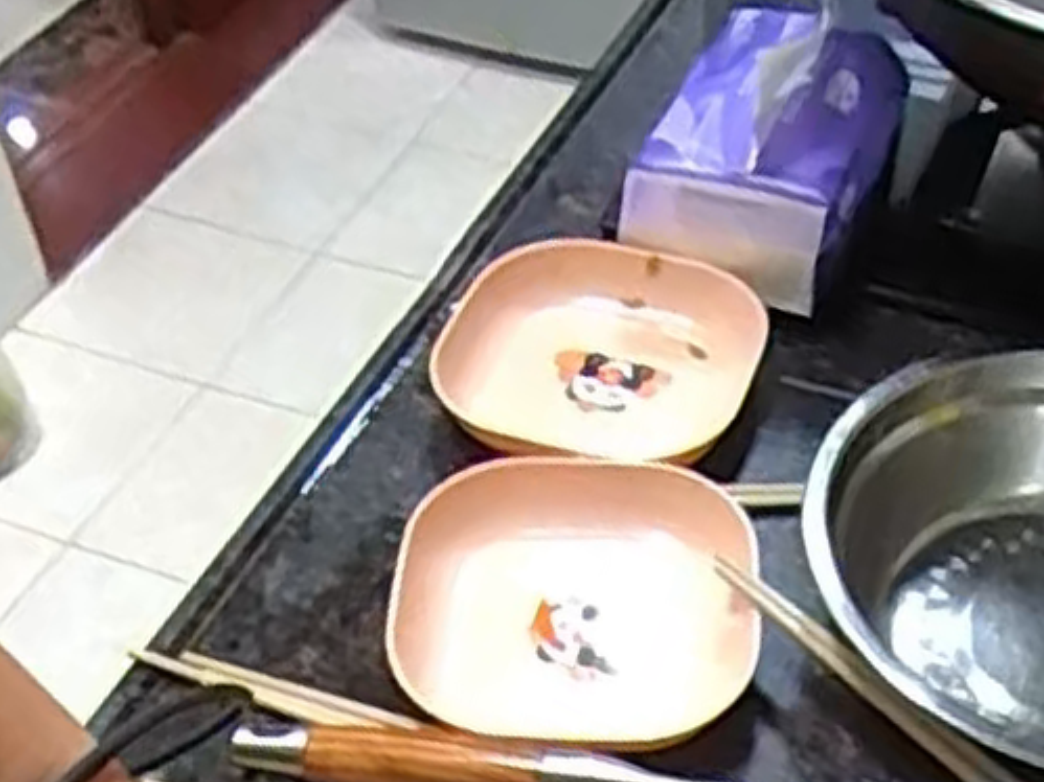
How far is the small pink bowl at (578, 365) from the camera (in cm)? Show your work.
Endpoints: (438, 337), (762, 362)
Physical size ≈ 14.7 cm
Size in the image = √((762 − 438)² + (362 − 337)²) = 325 px
Focal length ≈ 1450 px
Depth = focal length × physical size ÷ size in the image = 1450 × 14.7 ÷ 325 = 65.6 cm
